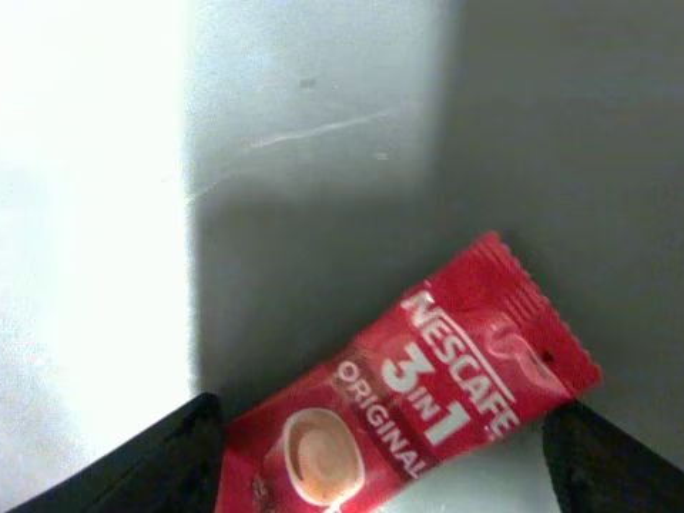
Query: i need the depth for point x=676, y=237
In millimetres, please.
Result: 83 millimetres
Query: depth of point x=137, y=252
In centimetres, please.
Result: 9 centimetres
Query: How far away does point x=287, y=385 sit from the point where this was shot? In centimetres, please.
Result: 9 centimetres
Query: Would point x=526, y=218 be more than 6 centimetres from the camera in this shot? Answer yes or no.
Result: yes
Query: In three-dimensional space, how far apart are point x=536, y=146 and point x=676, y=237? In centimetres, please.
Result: 3 centimetres
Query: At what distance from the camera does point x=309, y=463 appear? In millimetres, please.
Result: 87 millimetres
